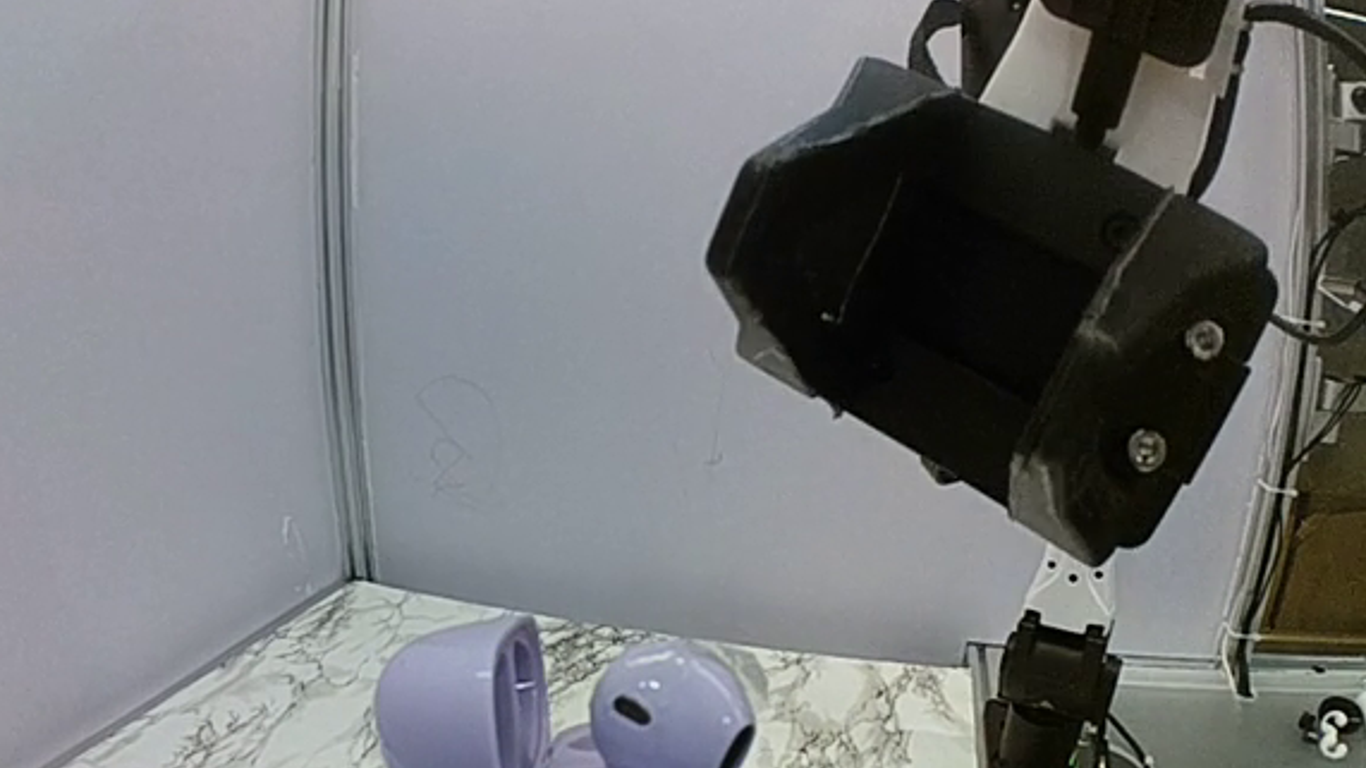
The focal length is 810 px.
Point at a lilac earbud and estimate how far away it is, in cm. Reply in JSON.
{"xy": [671, 714], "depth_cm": 7.8}
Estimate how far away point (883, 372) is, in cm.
15.2
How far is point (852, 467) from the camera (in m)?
0.764
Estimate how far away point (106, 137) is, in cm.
58.4
